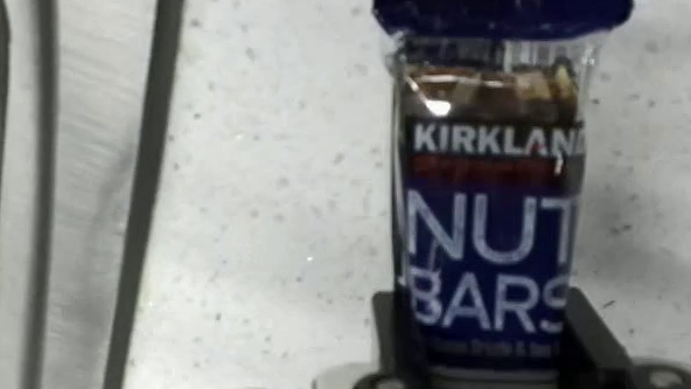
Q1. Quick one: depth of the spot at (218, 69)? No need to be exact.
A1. The spot at (218, 69) sits about 224 mm away.

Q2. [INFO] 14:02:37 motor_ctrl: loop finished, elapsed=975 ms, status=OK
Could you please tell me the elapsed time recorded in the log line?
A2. The recorded elapsed time is 975 ms.

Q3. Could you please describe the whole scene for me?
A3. A Kirkland nut bars packet, mostly dark blue with a clear section near the top, is upright between dark gripper jaws on the right. Behind it is a pale speckled surface, and on the left there is a greyish metallic-looking area with long dark edges. The picture is slightly blurry.

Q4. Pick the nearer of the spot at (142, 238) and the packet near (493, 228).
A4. That would be the packet near (493, 228).

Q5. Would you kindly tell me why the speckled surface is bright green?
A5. The speckled surface isn't actually green; it is a pale whitish grey with small darker flecks.

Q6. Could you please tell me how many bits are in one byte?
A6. Eight bits

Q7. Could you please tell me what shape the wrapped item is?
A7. It is roughly an upright rectangle with a wider, flattened seal at the top.

